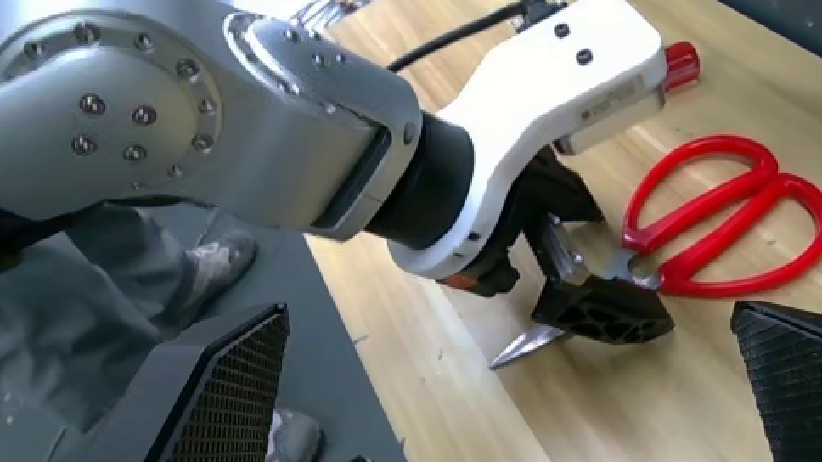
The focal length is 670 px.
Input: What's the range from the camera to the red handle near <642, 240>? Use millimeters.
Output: The depth is 313 mm.
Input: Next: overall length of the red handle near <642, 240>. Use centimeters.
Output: It measures roughly 7.5 cm.
